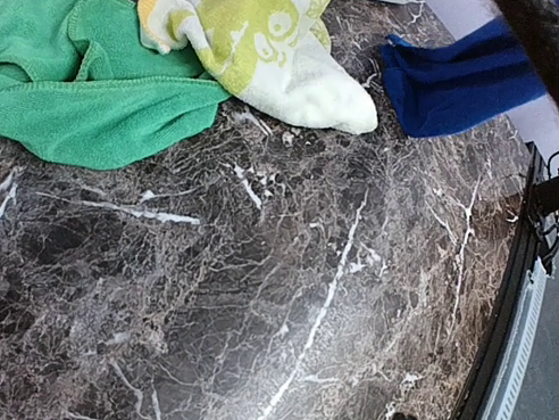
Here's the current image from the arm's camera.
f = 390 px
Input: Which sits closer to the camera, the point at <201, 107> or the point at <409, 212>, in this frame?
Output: point at <201, 107>
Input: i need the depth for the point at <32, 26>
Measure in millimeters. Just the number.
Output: 219
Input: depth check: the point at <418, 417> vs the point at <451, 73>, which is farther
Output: point at <451, 73>
